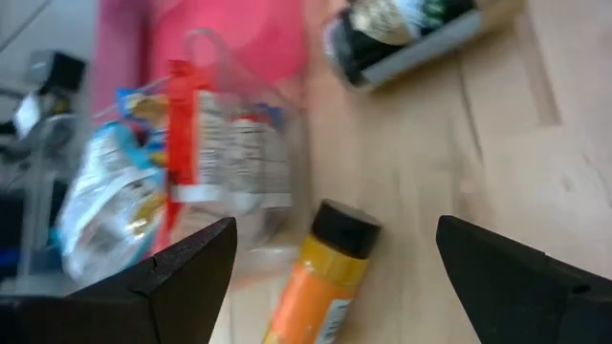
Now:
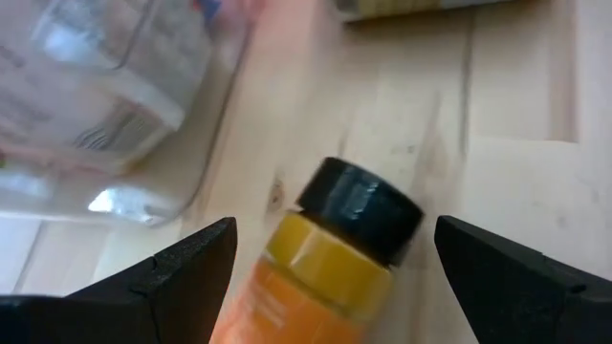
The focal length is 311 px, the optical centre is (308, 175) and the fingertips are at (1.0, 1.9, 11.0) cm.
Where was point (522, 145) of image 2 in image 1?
[521, 138]
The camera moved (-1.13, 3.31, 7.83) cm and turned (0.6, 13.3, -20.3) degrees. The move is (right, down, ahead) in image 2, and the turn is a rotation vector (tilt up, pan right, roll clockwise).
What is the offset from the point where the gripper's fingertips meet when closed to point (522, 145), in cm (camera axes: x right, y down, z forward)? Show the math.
In image 1: (521, 138)
Lens distortion: small
Corrected for the turn = (521, 138) rotated by (-0.6, -13.3, 20.3) degrees = (428, 201)
Disparity in x = 428 - 522 = -94 px
Pixels from centre = 428 - 308 = 120 px
Depth = (focal length * move right - pixels from centre * move ahead) / disparity = (311 * (-1.13) - 120 * 7.83) / (-94) = (-351.43 - 939.6) / (-94) = -1291.03 / (-94) = 13.7 cm
Right of the camera = (x - centre x) * depth / focal length = (522 - 308) * 13.7 / 311 = 9.4 cm
Down from the camera = (y - centre y) * depth / focal length = (145 - 175) * 13.7 / 311 = -1.3 cm
From the fingertips = (right, down, depth) - fingertips = (9.4, -1.3, 13.7) - (1.0, 1.9, 11.0) = (8.4, -3.2, 2.7) cm
Would the fingertips close on that exact spot? no
